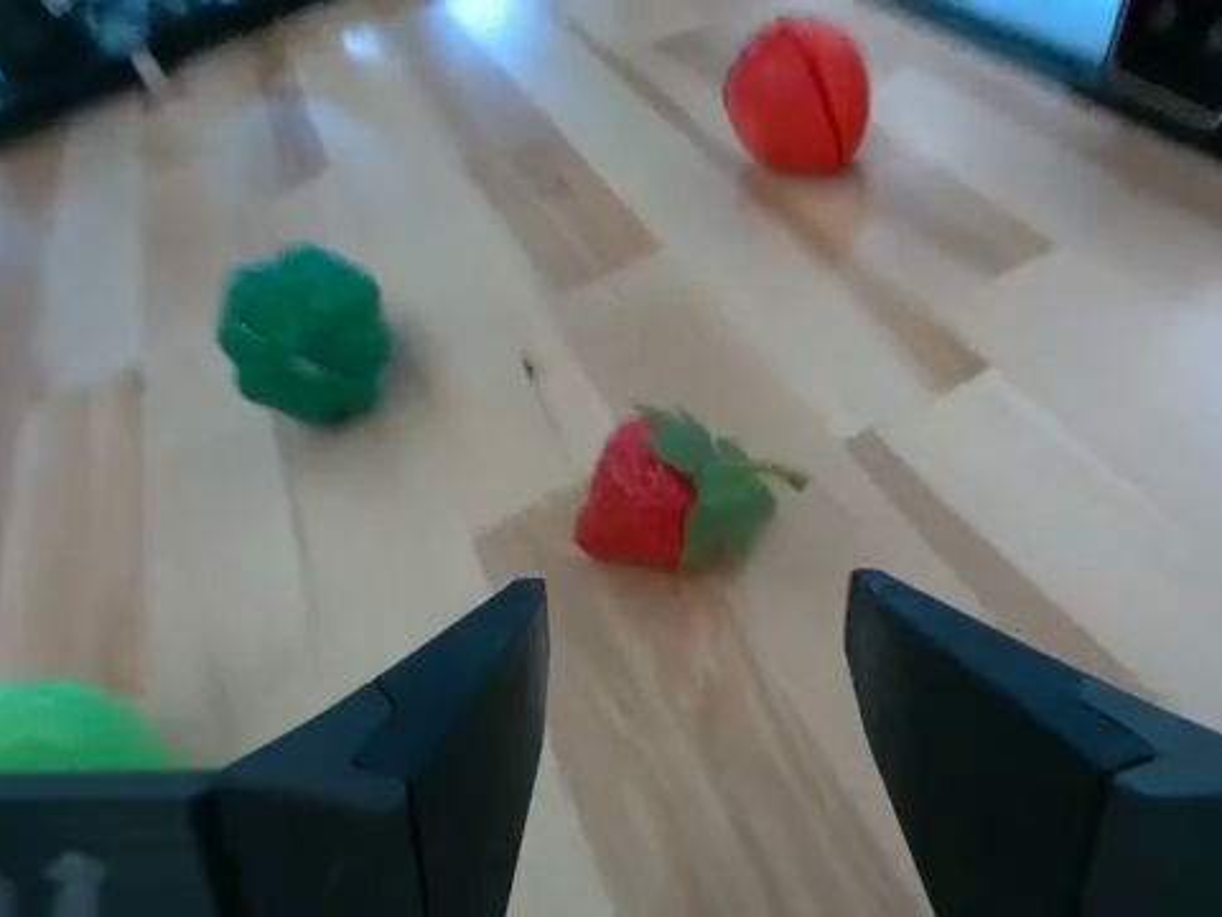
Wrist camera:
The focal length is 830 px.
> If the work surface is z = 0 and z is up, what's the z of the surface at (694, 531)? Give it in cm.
roughly 1.6cm
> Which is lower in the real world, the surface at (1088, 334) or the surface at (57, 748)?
the surface at (1088, 334)
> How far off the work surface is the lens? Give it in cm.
roughly 16.0cm
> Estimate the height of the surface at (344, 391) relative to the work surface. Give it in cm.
roughly 1.5cm
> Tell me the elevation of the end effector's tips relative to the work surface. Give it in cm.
roughly 6.4cm
